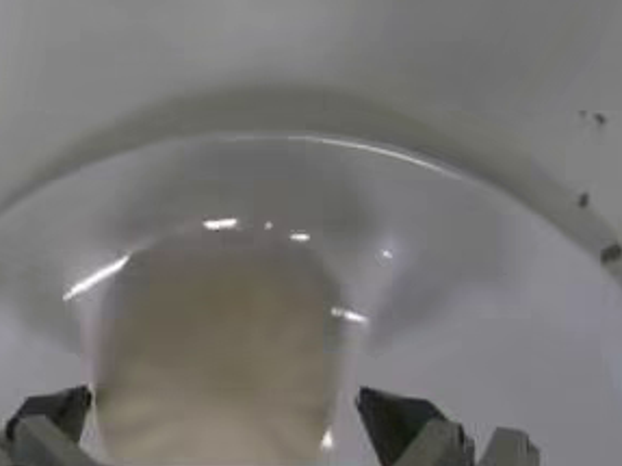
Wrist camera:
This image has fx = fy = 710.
> Find the depth of the surface at 37,308.
From the look of it, the surface at 37,308 is 0.235 meters from the camera.
> Need depth of the surface at 334,269 from the camera.
Seen from the camera, the surface at 334,269 lies at a depth of 0.256 meters.
> What's the distance to the surface at 135,37 from the camera position?
From the lens, the surface at 135,37 is about 0.254 meters away.
> what is distance of the surface at 224,94 to the camera
The camera's distance to the surface at 224,94 comes out to 0.259 meters.
> Straight-line distance, the surface at 334,269 to the surface at 135,37?
Straight-line distance, the surface at 334,269 to the surface at 135,37: 0.111 meters.
> what depth is the surface at 3,410 at
The estimated depth of the surface at 3,410 from the camera is 0.233 meters.
